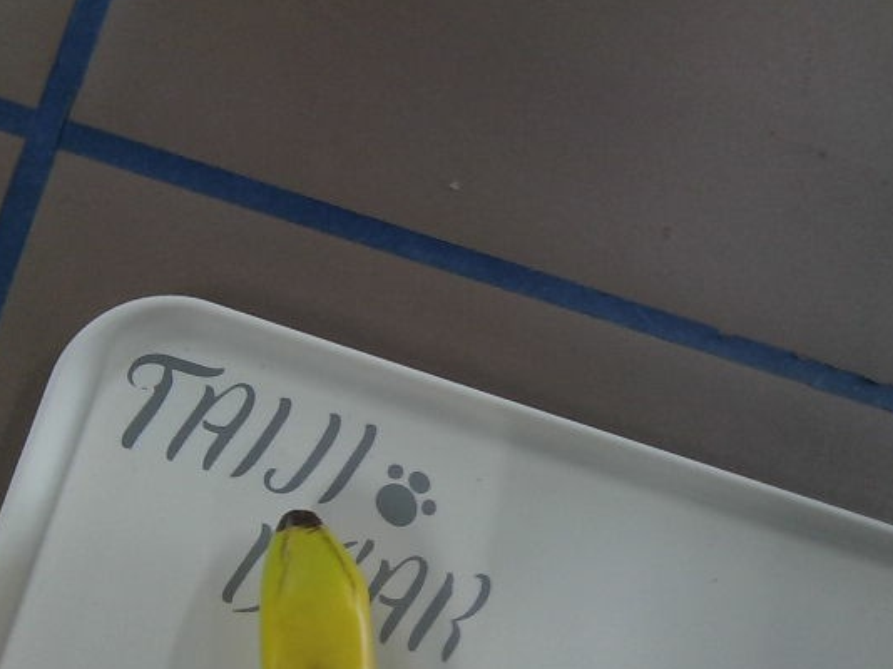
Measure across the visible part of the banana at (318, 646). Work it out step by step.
Real size ≈ 3.0 cm
Edges: (261, 649), (371, 645)
Size in the image = sqrt((371 - 261)^2 + (649 - 645)^2) = 110 px
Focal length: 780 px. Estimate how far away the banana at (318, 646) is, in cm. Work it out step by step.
Distance from the camera = focal length * real size / size in the image = 780 * 3.0 / 110 = 21.3 cm
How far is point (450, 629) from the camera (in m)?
0.248
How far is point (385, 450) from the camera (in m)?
0.249
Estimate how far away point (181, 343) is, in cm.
23.8
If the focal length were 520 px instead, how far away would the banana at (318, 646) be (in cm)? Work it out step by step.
Distance from the camera = focal length * real size / size in the image = 520 * 3.0 / 110 = 14.2 cm
